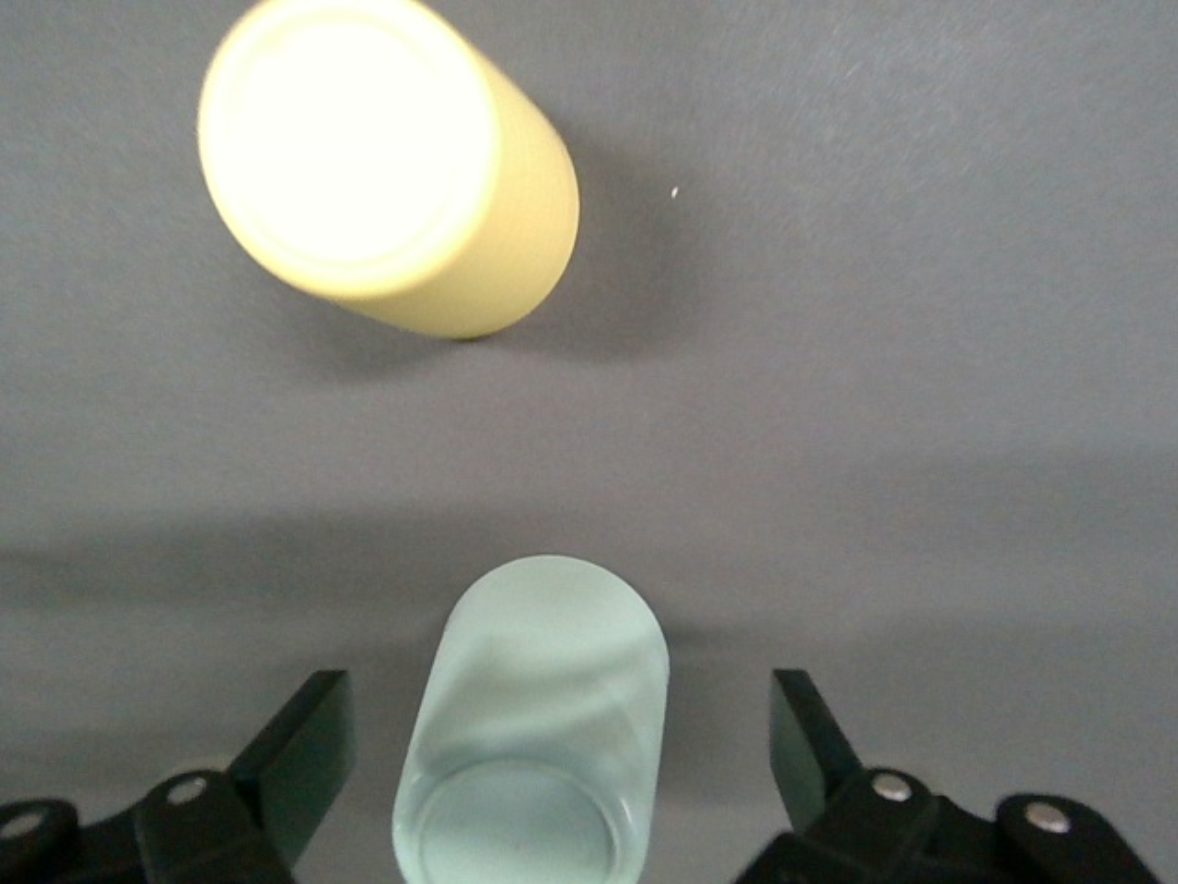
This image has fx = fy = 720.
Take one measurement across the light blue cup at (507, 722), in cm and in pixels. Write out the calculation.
Real size ≈ 6.0 cm
Edges: (420, 711), (659, 743)
Size in pixels = sqrt((659 - 420)^2 + (743 - 711)^2) = 241 px
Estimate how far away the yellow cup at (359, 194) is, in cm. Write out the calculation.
Real size ≈ 5.4 cm
Edges: (285, 278), (482, 57)
Size in pixels = sqrt((482 - 285)^2 + (278 - 57)^2) = 296 px
Depth = focal length * real size / size in pixels = 720 * 5.4 / 296 = 13.1 cm
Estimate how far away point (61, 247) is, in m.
0.21
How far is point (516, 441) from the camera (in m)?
0.22
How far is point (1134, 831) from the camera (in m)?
0.24
